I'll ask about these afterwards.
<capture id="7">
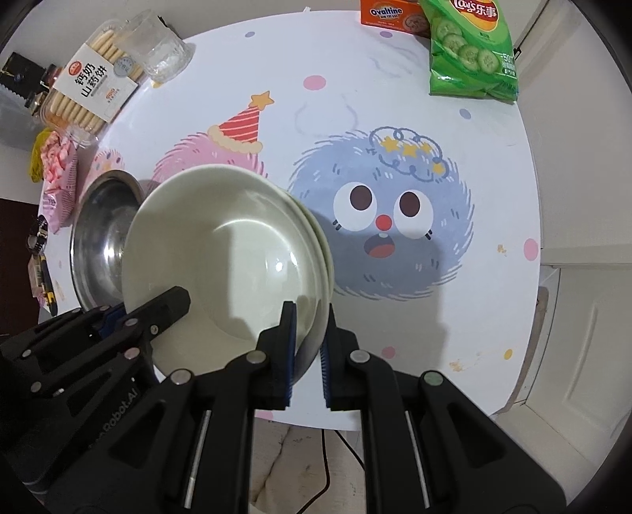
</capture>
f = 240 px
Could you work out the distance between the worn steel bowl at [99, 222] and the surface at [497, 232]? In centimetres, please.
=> approx 47.6 cm
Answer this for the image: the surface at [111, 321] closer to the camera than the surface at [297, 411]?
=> Yes.
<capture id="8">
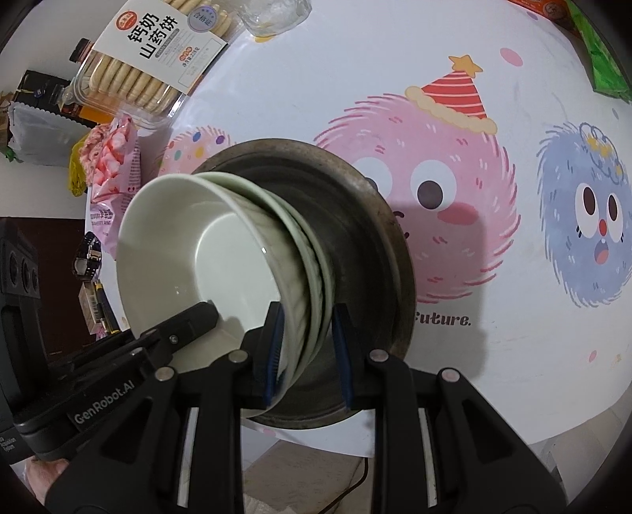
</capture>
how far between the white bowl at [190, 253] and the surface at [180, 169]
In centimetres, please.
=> approx 14.3 cm
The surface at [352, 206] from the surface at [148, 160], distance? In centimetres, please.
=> Somewhere around 28.6 cm.
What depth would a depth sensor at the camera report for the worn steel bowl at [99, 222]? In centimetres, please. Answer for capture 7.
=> The worn steel bowl at [99, 222] sits about 23.8 cm away.
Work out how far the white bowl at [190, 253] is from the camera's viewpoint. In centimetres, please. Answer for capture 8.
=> About 14.2 cm.
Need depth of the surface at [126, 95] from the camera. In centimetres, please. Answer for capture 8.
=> Its depth is about 18.7 cm.
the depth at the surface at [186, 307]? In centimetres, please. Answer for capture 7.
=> Estimated at 13.5 cm.
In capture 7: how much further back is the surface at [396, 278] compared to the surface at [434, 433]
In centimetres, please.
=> I'd say 16.3 cm.
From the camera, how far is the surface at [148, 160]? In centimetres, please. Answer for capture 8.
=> The depth is 25.9 cm.
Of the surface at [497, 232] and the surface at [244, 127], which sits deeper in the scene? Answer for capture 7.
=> Farther: the surface at [244, 127]
